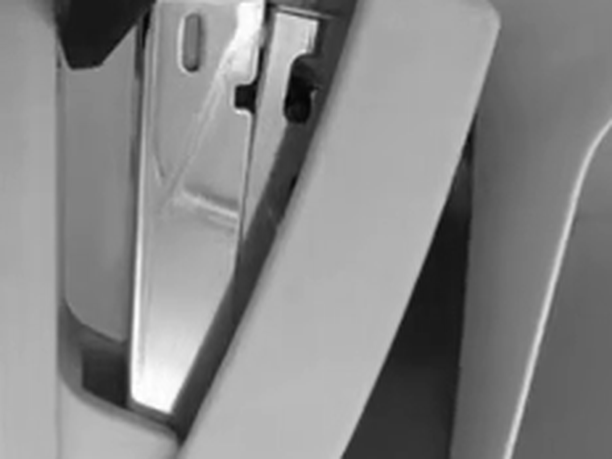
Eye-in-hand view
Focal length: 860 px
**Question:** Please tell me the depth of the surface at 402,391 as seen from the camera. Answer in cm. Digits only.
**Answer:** 16.4

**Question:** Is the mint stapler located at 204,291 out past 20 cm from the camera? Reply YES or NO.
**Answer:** NO

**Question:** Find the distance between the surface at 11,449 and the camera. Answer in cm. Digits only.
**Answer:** 10.0

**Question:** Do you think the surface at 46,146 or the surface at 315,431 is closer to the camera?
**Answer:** surface at 46,146

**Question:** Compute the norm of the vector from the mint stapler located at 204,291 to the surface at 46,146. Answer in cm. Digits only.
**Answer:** 4.0

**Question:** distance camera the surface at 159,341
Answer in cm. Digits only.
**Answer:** 12.4

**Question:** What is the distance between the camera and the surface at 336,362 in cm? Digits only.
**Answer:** 11.4

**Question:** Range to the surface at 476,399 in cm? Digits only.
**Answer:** 18.0

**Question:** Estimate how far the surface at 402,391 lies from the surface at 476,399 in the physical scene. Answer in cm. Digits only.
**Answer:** 2.3

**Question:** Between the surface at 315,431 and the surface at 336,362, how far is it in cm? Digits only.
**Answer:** 0.9

